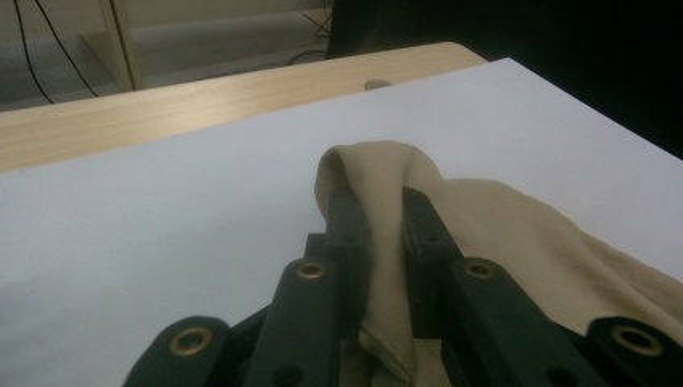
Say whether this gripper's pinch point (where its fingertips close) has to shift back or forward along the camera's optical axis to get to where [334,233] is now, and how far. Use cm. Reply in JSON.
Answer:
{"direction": "back", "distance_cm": 2.9}

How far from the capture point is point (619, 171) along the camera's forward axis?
390 millimetres

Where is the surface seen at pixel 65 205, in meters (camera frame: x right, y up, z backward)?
(-0.172, -0.007, -0.216)

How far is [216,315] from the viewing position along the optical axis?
0.19m

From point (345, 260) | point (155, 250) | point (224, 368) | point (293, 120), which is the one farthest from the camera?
point (293, 120)

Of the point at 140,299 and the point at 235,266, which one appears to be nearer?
the point at 140,299

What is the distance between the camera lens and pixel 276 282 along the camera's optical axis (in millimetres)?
211

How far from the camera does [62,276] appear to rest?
187 mm

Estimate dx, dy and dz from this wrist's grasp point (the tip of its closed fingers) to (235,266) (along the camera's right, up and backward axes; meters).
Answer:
(-0.074, -0.037, -0.099)

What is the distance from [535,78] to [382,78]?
0.25m

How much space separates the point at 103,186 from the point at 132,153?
0.03 m

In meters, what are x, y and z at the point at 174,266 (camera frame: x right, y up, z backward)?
(-0.098, -0.043, -0.204)

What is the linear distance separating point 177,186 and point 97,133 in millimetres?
111

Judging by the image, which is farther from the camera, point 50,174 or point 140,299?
point 50,174

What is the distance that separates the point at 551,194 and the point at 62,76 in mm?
1597

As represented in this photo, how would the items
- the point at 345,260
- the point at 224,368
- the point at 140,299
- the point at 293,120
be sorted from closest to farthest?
the point at 224,368 < the point at 345,260 < the point at 140,299 < the point at 293,120

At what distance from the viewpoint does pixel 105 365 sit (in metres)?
0.16

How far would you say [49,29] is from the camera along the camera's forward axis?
1.02m

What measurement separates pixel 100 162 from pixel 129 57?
49.15 inches

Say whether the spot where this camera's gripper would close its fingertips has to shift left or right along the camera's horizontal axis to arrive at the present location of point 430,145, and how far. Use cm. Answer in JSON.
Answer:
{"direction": "right", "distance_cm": 7.7}

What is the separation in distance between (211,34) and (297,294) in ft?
6.35

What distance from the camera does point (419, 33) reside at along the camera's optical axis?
136.9cm

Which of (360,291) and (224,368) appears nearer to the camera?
(224,368)

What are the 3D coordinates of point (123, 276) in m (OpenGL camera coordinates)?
(-0.122, -0.046, -0.194)

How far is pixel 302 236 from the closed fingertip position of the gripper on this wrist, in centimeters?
13.2

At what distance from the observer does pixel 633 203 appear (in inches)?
13.83

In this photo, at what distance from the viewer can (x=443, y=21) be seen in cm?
127.4
